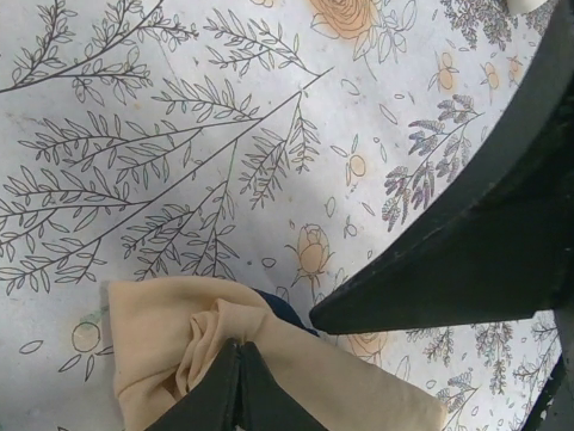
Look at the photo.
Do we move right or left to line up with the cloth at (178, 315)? left
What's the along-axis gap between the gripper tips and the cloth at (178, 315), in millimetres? 7 millimetres
